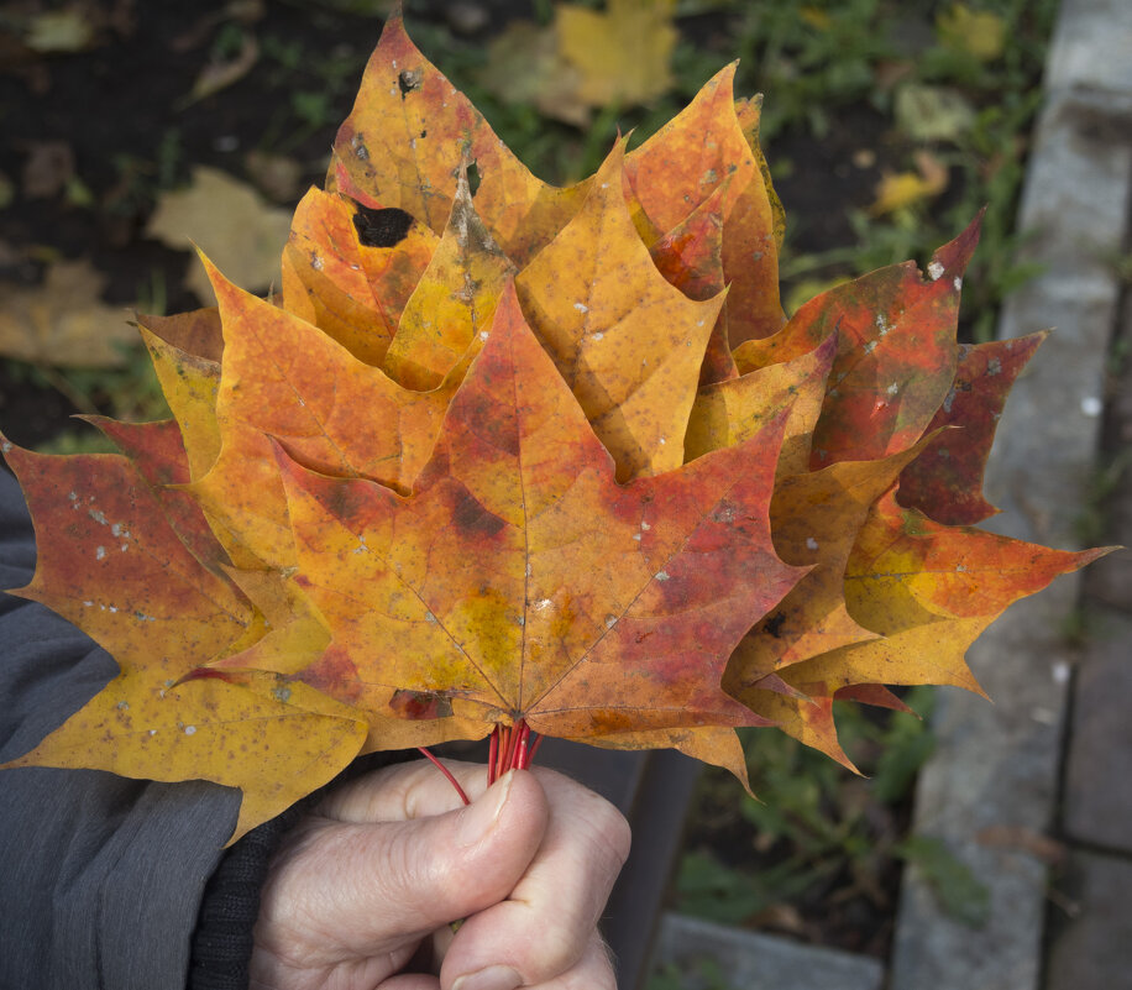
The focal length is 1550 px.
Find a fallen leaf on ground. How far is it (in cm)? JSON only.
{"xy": [223, 229], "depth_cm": 88.7}
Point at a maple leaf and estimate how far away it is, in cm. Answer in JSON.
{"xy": [540, 566], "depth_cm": 37.6}
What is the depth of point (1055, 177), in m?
0.942
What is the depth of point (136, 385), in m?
0.876
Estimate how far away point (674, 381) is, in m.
0.374
